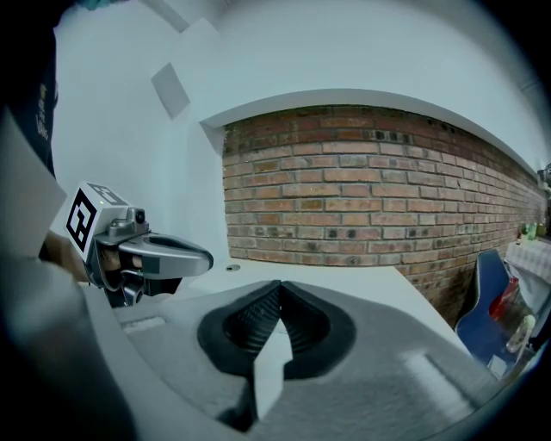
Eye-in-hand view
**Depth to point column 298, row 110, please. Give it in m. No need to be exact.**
0.49

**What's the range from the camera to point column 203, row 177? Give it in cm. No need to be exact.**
52

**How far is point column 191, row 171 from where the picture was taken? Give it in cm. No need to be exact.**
46

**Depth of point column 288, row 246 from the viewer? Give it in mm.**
575

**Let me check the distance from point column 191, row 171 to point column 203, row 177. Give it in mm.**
63

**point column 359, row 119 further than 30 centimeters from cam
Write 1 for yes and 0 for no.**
1

